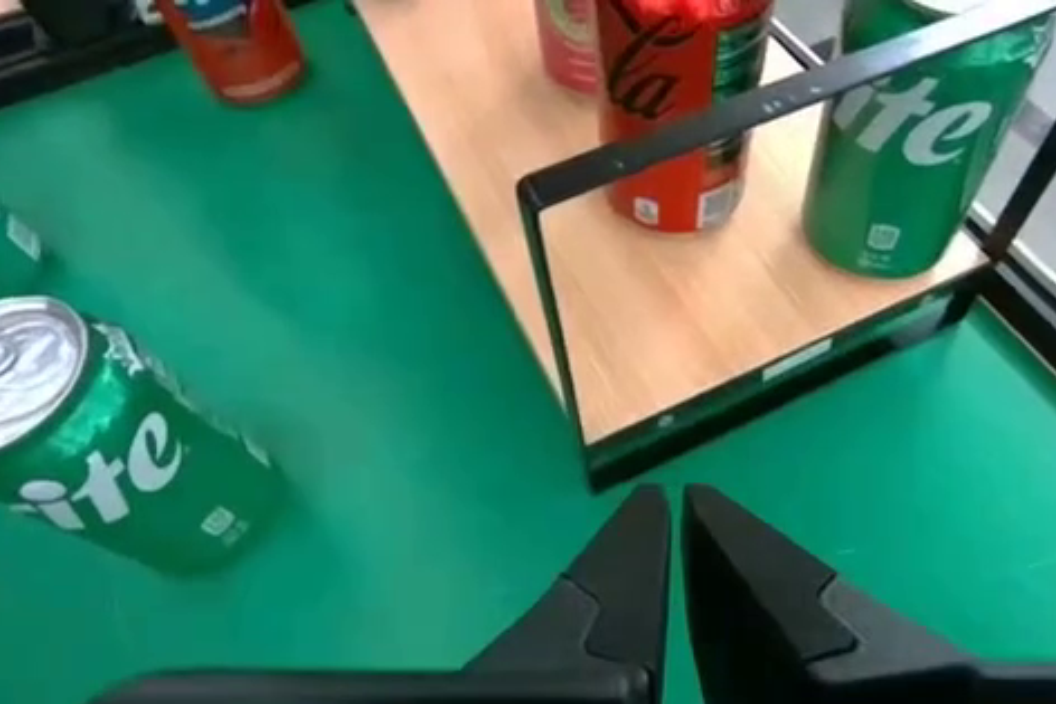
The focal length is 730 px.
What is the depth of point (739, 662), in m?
0.078
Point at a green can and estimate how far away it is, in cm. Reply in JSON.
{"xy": [913, 130], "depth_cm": 23.5}
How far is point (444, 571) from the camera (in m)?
0.305
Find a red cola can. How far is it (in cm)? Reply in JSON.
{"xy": [679, 45], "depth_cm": 23.7}
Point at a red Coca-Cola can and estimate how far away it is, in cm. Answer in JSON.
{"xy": [569, 32], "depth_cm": 33.9}
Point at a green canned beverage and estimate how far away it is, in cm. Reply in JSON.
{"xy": [57, 423], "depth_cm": 21.2}
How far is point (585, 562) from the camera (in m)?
0.079
